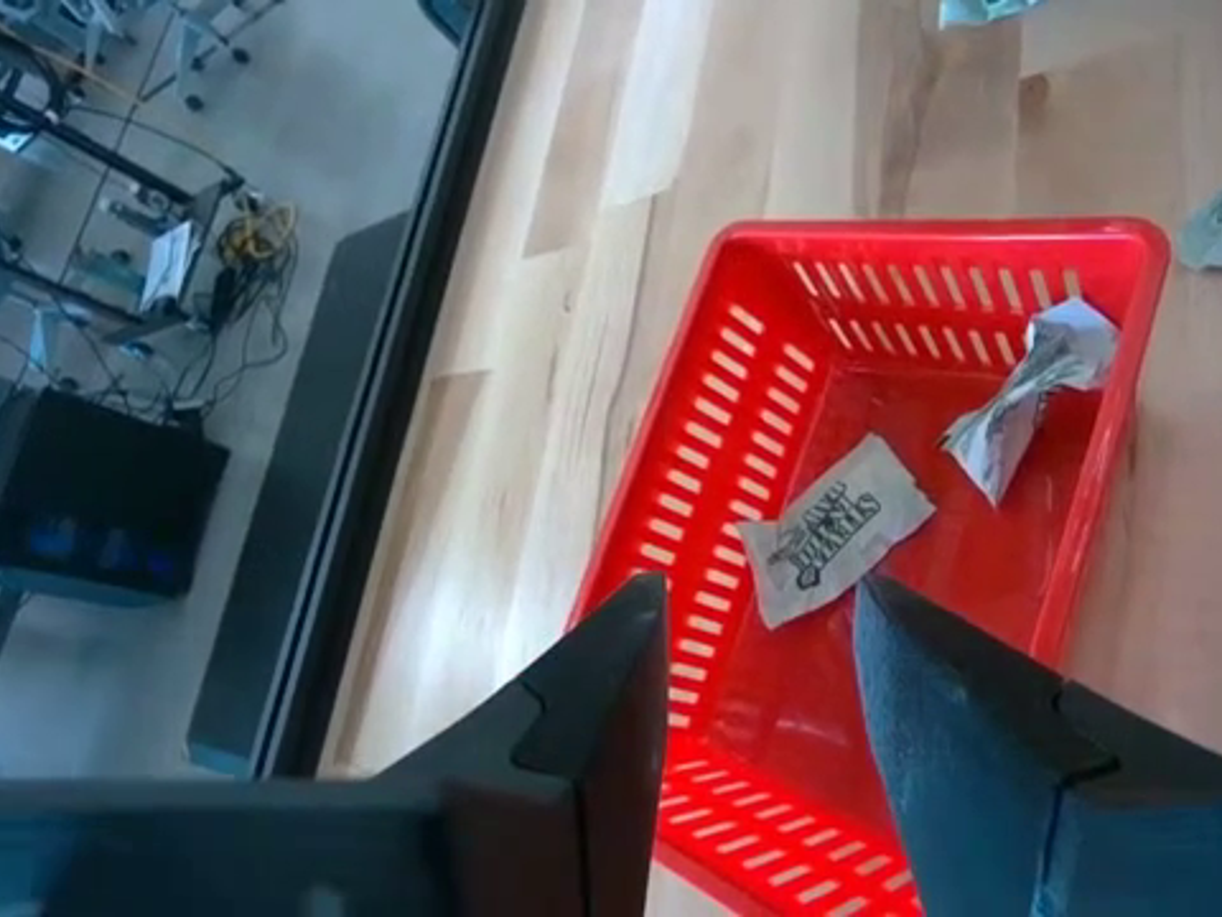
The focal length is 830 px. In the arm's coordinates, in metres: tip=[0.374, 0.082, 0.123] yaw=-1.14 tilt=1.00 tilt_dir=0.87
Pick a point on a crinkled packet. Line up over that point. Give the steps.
Crinkled packet: at (983, 441)
Spot straight below the gripper: (1009, 751)
Offset right in the picture ~ 0.013 m (measured in the arm's xy plane; from this camera angle, the point appears left of the landing spot)
Offset up in the picture ~ 0.068 m
Picture right, in the arm's axes = (cos(yaw), sin(yaw)) = (cos(-1.14), sin(-1.14)) = (0.418, -0.909)
Picture up, in the arm's axes = (-sin(yaw), cos(yaw)) = (0.909, 0.418)
Move = offset right * picture right + offset up * picture up = 0.013 * (0.418, -0.909) + 0.068 * (0.909, 0.418) = (0.067, 0.017) m
Goal = tip + move = (0.374, 0.082) + (0.067, 0.017) = (0.441, 0.099) m
Distance to move = sqrt(0.067**2 + 0.017**2) = 0.069 m
Lined up already (within 0.02 m)? 0.069 >= 0.02, so no
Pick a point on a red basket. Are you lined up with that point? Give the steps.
Red basket: at (854, 322)
Spot straight below the gripper: (1009, 751)
Offset right in the picture ~ -0.014 m
Offset up in the picture ~ 0.113 m
Picture right, in the arm's axes = (cos(yaw), sin(yaw)) = (cos(-1.14), sin(-1.14)) = (0.418, -0.909)
Picture up, in the arm's axes = (-sin(yaw), cos(yaw)) = (0.909, 0.418)
Move = offset right * picture right + offset up * picture up = -0.014 * (0.418, -0.909) + 0.113 * (0.909, 0.418) = (0.097, 0.060) m
Goal = tip + move = (0.374, 0.082) + (0.097, 0.060) = (0.471, 0.142) m
Distance to move = sqrt(0.097**2 + 0.060**2) = 0.114 m
Lined up (within 0.02 m)? 0.114 >= 0.02, so no
